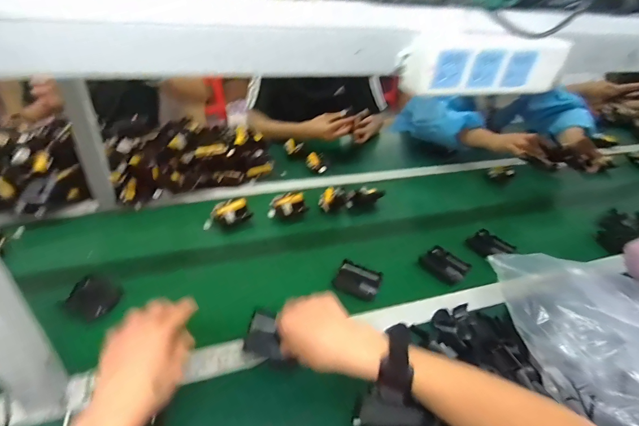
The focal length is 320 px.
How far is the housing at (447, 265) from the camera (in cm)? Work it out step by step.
Opposite edges: (421, 254), (462, 280)
Actual span ≈ 10.1 cm
Span in pixels = √((462 - 421)² + (280 - 254)²) = 49 px
Distance = focal length × actual span / span in pixels = 320 × 10.1 / 49 = 66.0 cm
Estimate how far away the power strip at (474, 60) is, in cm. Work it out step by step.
Opposite edges: (399, 64), (564, 64)
Actual span ≈ 16.3 cm
Span in pixels = 564 - 399 = 165 px
Distance = focal length × actual span / span in pixels = 320 × 16.3 / 165 = 31.6 cm
